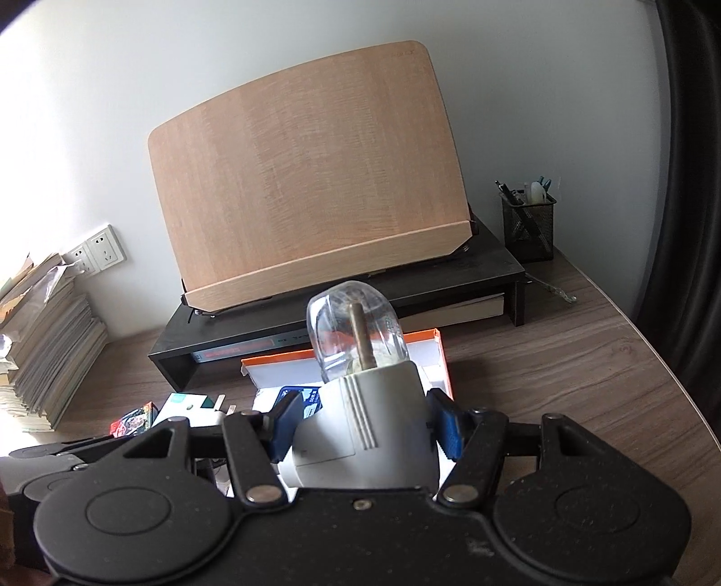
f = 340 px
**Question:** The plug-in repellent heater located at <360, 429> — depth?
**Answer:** Close to 10.1cm.

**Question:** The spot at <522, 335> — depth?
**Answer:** Close to 36.0cm.

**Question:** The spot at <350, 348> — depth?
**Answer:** Close to 11.7cm.

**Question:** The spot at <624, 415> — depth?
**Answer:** Close to 23.6cm.

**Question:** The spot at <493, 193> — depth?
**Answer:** Close to 49.3cm.

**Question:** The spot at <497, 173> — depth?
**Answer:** Close to 47.4cm.

